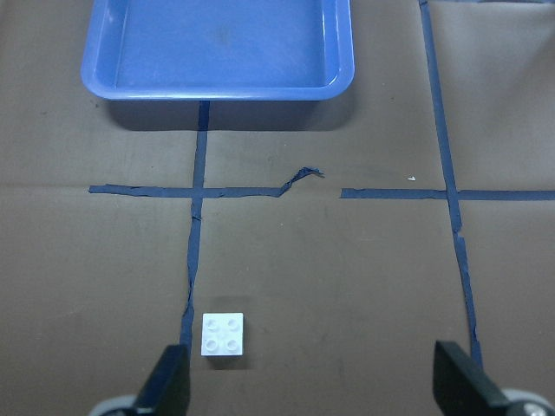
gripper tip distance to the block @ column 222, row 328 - 17 centimeters
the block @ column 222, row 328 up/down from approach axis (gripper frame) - down by 5 centimeters
